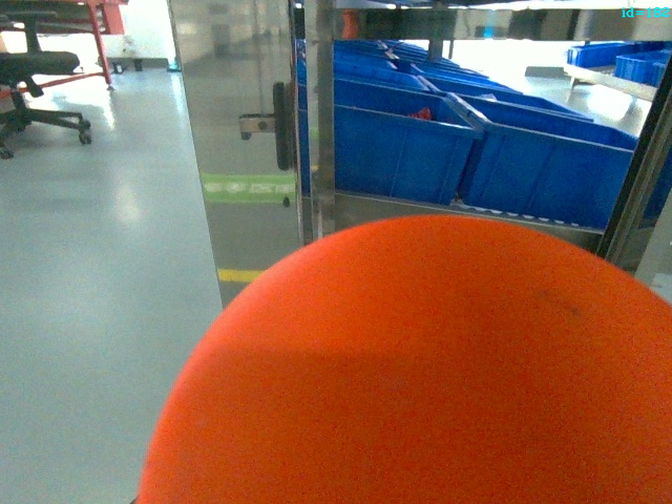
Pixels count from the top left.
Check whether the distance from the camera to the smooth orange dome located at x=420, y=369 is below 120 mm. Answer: Yes.
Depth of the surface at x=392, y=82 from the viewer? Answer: Close to 1450 mm.
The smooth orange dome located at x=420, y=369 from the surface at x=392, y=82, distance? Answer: 1530 mm or so.
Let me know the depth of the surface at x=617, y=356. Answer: I'd estimate 69 mm.
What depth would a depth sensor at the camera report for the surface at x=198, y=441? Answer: About 67 mm from the camera.
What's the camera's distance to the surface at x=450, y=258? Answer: Roughly 81 mm.
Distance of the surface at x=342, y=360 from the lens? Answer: Looks like 68 mm.
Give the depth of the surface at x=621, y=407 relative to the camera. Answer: Looks like 63 mm.
